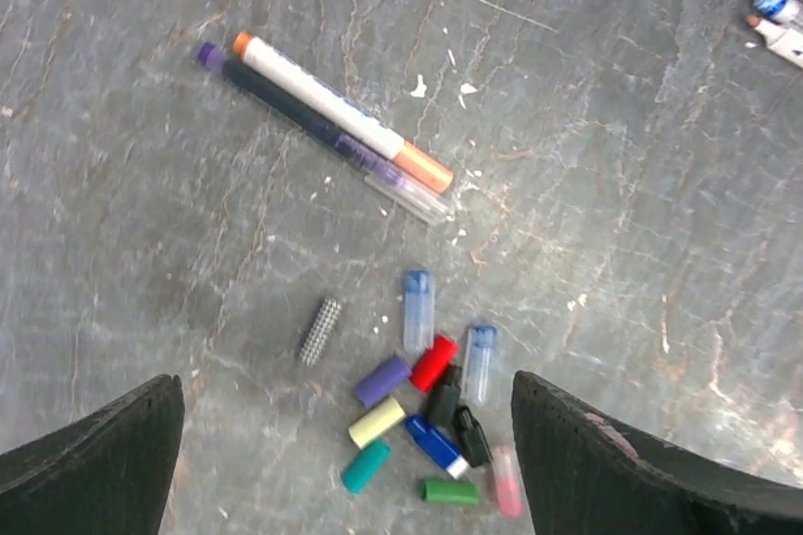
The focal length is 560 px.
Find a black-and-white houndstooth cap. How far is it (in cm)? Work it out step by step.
Position in the image: (319, 332)
Endpoints: (305, 362), (335, 299)
Size in the image = sqrt((335 - 305)^2 + (362 - 299)^2) = 70 px
True size ≈ 3.7 cm
Distance from the camera = focal length * true size / size in the image = 560 * 3.7 / 70 = 29.6 cm
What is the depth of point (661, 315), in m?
0.317
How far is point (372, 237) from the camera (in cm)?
29.1
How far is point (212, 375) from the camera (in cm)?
29.2
